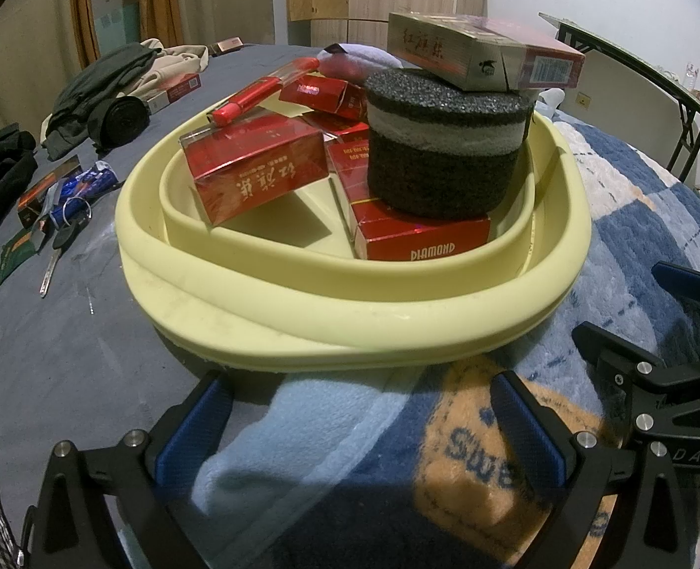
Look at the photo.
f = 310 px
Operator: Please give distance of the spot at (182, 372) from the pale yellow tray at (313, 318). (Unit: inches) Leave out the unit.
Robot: 2.9
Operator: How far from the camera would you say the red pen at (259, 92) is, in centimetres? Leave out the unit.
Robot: 14.4
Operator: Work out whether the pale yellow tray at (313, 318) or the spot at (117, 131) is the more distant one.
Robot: spot at (117, 131)
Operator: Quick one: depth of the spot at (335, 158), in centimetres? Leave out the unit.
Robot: 15.0
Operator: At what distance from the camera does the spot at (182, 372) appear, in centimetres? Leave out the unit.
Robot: 11.2
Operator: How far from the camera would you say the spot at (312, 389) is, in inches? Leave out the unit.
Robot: 3.6
